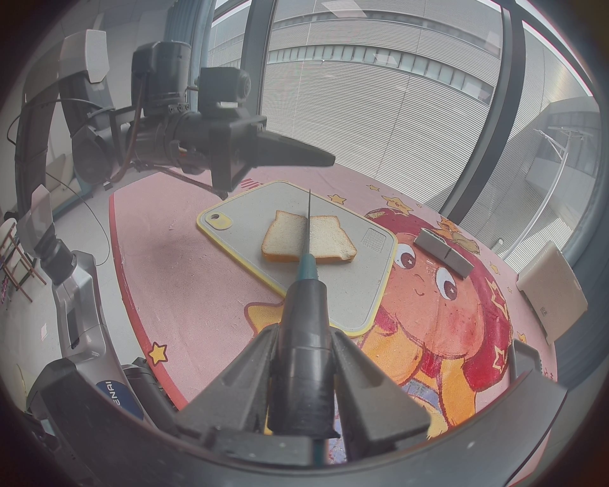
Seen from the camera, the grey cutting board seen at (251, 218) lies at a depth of 8.9 in.
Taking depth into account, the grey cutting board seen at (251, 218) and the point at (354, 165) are 34.9 in apart.
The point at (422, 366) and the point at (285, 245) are 7.5 in apart.
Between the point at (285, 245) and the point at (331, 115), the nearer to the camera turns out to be the point at (285, 245).
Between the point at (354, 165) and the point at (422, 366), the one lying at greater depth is the point at (354, 165).
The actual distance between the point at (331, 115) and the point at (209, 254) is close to 40.3 in.
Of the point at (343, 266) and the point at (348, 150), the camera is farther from the point at (348, 150).
